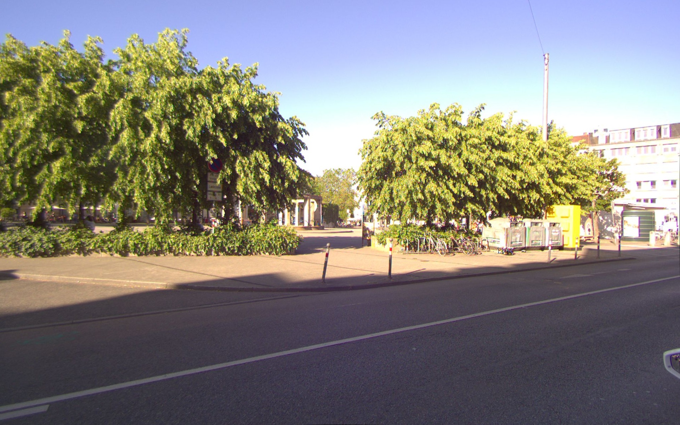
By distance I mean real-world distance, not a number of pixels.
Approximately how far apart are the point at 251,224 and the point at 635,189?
255 ft

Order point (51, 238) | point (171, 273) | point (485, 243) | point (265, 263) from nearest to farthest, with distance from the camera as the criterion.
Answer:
point (171, 273) → point (265, 263) → point (51, 238) → point (485, 243)

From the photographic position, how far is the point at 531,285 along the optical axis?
8.20 meters

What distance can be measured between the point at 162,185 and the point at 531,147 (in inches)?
731

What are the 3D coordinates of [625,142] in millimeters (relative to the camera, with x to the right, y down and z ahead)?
(53794, -13319, 66254)

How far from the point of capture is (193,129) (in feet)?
39.2

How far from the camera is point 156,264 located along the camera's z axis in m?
10.5

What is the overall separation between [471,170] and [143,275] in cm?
1431

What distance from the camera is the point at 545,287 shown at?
26.1ft

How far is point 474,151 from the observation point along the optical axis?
54.1 feet

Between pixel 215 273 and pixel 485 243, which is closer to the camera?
pixel 215 273

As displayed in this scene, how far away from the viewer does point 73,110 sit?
463 inches

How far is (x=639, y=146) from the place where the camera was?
69092 millimetres

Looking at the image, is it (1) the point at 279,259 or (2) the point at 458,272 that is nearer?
(2) the point at 458,272

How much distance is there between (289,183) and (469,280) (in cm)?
863

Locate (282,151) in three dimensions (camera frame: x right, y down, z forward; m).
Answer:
(-2.53, -2.54, 14.54)

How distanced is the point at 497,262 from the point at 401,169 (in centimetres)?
600

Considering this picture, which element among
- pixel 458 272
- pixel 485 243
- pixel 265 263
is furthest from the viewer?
pixel 485 243

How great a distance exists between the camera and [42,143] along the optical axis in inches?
508

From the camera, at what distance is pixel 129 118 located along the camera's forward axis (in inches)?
458

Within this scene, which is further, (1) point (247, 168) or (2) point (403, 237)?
(2) point (403, 237)

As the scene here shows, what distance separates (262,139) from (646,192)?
78.1 m

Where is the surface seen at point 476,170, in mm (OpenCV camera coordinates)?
(6379, -2064, 16633)
